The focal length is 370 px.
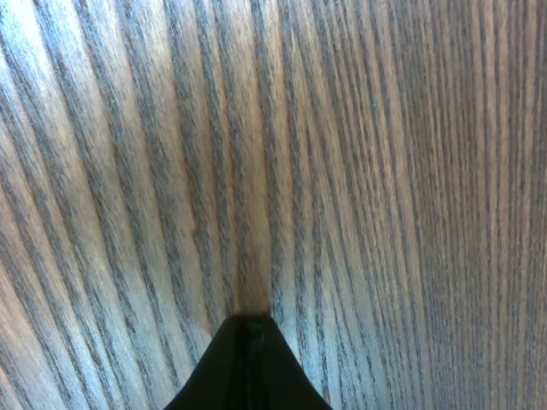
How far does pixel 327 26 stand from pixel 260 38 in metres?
0.013

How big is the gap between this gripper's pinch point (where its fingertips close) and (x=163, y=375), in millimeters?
27

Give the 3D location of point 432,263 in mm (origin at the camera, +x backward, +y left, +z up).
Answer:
(-95, -40, -15)

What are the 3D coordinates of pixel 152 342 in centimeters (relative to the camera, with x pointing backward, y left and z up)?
(-9.4, 3.2, -3.6)

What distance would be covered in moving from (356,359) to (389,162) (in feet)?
0.185

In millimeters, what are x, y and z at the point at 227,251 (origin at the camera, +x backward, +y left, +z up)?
(-87, 11, -11)

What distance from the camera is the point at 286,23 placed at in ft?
0.230

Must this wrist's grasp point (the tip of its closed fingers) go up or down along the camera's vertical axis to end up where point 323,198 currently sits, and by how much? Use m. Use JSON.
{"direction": "up", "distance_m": 0.035}

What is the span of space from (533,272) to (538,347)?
0.089 ft

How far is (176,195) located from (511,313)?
95 millimetres

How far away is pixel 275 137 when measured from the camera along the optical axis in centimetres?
7.8

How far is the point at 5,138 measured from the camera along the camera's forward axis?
7.2 cm

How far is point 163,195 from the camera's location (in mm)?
80

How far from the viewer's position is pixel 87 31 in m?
0.066

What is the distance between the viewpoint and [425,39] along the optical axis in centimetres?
7.4

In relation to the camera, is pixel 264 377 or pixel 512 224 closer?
pixel 264 377

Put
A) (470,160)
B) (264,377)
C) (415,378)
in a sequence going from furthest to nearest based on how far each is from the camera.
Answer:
1. (415,378)
2. (470,160)
3. (264,377)

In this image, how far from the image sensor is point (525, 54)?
78 millimetres

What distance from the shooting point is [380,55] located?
0.075m

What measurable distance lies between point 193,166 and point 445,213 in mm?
60

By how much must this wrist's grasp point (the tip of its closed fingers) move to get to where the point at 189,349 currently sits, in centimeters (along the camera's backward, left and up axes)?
(-0.2, 1.5, -0.4)

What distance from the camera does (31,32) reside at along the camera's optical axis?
6.5cm

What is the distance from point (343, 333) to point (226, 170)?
55 millimetres

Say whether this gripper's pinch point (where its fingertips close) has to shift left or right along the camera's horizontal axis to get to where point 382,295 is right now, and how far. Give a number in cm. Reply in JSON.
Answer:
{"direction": "right", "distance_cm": 3.5}

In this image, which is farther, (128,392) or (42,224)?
(128,392)

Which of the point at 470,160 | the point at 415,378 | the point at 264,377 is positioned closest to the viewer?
the point at 264,377

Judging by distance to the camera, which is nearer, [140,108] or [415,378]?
[140,108]
